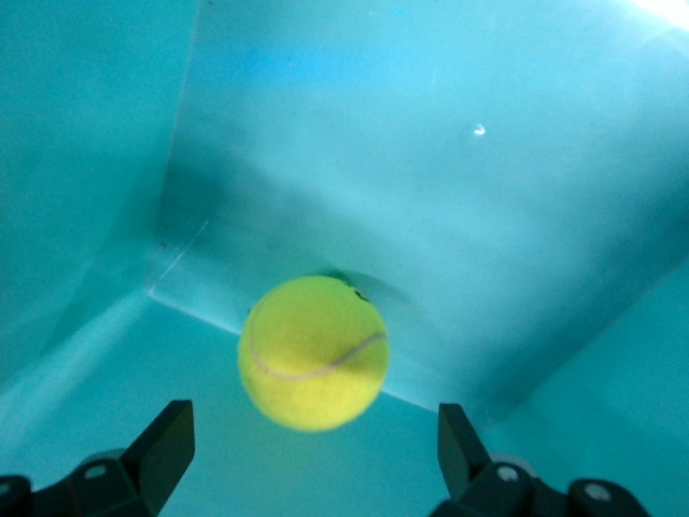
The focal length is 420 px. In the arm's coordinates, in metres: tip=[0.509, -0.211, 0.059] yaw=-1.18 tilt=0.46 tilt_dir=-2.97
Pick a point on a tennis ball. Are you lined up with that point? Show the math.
Tennis ball: pixel (313, 351)
Spot straight below the gripper: (322, 394)
Gap right in the picture ≈ -0.004 m
Gap up in the picture ≈ 0.016 m
Picture right, in the arm's axes = (cos(yaw), sin(yaw)) = (cos(-1.18), sin(-1.18)) = (0.381, -0.925)
Picture up, in the arm's axes = (-sin(yaw), cos(yaw)) = (0.925, 0.381)
Move = gap right · picture right + gap up · picture up = -0.004 · (0.381, -0.925) + 0.016 · (0.925, 0.381) = (0.013, 0.010) m
Target = tip + move = (0.509, -0.211) + (0.013, 0.010) = (0.522, -0.201) m
Distance to move = √(0.013² + 0.010²) = 0.016 m
Lined up (within 0.02 m)? 0.016 < 0.02, so yes
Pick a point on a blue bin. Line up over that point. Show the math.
Blue bin: pixel (107, 163)
Spot straight below the gripper: (322, 394)
Gap right in the picture ≈ -0.074 m
Gap up in the picture ≈ 0.091 m
Picture right, in the arm's axes = (cos(yaw), sin(yaw)) = (cos(-1.18), sin(-1.18)) = (0.381, -0.925)
Picture up, in the arm's axes = (-sin(yaw), cos(yaw)) = (0.925, 0.381)
Move = gap right · picture right + gap up · picture up = -0.074 · (0.381, -0.925) + 0.091 · (0.925, 0.381) = (0.056, 0.103) m
Target = tip + move = (0.509, -0.211) + (0.056, 0.103) = (0.565, -0.108) m
Distance to move = √(0.056² + 0.103²) = 0.117 m
Lined up before the move (within 0.02 m)? 0.117 ≥ 0.02, so no
